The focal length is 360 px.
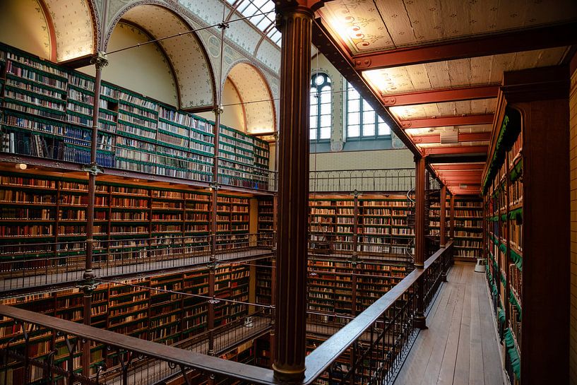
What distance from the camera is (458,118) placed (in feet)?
13.3

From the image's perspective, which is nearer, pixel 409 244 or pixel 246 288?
pixel 409 244

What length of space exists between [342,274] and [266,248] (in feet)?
8.74

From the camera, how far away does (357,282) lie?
11203 millimetres

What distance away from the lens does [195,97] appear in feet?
31.4

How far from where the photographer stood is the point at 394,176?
11.7 meters

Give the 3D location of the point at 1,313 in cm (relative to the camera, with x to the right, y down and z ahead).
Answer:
(-172, 72, 214)

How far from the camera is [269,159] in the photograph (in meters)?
13.7

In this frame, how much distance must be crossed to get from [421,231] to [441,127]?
1.45 meters

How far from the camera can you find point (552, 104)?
6.72ft

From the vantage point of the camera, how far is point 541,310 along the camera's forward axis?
2.01 metres

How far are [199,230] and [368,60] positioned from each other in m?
8.69

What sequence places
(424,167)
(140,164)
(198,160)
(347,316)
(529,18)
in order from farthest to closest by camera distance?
1. (198,160)
2. (140,164)
3. (424,167)
4. (347,316)
5. (529,18)

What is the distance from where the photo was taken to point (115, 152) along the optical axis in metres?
7.68

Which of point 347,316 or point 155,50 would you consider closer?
point 347,316

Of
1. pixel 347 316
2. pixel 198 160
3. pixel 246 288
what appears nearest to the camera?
pixel 347 316

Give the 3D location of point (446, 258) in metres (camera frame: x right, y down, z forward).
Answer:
(3.66, 1.52, 8.30)

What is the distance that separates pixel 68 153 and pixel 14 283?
229cm

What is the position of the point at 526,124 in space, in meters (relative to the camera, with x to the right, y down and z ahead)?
(1.39, -0.40, 2.09)

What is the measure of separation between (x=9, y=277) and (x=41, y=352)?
1492 mm

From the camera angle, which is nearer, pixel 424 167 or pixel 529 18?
pixel 529 18

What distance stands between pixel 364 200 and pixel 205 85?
19.9ft

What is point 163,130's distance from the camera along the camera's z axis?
9086 mm
